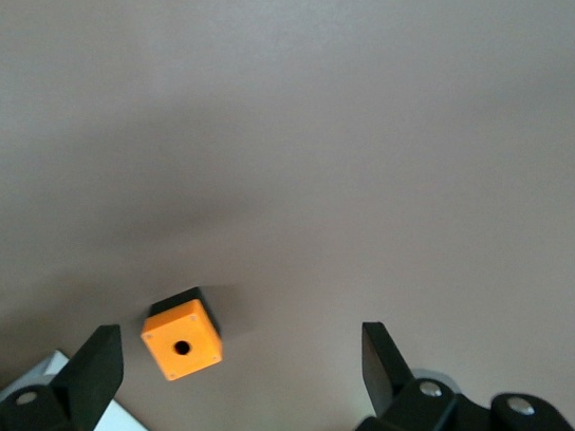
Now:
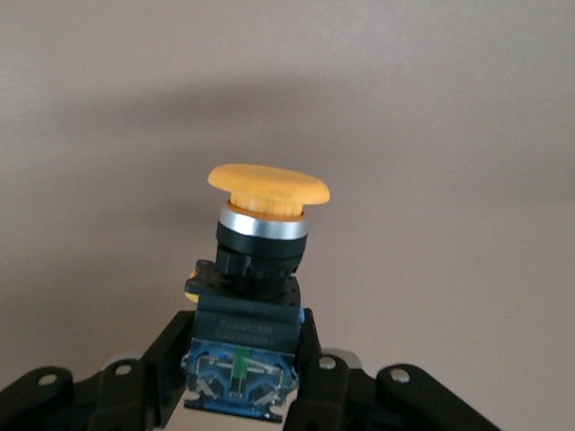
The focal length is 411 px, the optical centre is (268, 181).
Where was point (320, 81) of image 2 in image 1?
[327, 10]
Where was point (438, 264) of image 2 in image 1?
[420, 128]
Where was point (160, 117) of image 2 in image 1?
[221, 50]
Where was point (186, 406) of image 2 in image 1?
on the gripper
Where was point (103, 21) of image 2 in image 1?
out of view
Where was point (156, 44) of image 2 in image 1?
out of view
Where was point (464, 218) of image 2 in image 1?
[433, 91]
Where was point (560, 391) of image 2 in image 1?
[511, 206]
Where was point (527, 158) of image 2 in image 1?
[466, 44]
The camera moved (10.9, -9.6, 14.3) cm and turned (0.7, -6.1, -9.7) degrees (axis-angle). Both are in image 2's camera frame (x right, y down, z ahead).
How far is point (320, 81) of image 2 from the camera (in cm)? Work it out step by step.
In image 1: (327, 10)
Lens distortion: small
Corrected for the turn = (327, 10) rotated by (-0.7, 6.1, 9.7) degrees = (400, 28)
Shift in x = 400 − 320 = 80 px
Pixels from centre = 400 − 268 = 132 px
Depth = (focal length × move right − pixels from centre × move ahead) ÷ shift = (411 × 10.9 − 132 × 14.3) ÷ 80 = (4479.9 − 1887.6) ÷ 80 = 2592.3 ÷ 80 = 32.4 cm
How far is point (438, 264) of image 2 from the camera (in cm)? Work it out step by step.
In image 1: (420, 128)
Lens distortion: small
Corrected for the turn = (420, 128) rotated by (-0.7, 6.1, 9.7) degrees = (478, 162)
Shift in y = 162 − 264 = -102 px
Pixels from centre = 162 − 181 = -19 px
Depth = (focal length × move down − pixels from centre × move ahead) ÷ shift = (411 × (-9.6) − (-19) × 14.3) ÷ (-102) = (-3945.6 − (-271.7)) ÷ (-102) = -3673.9 ÷ (-102) = 36.0 cm
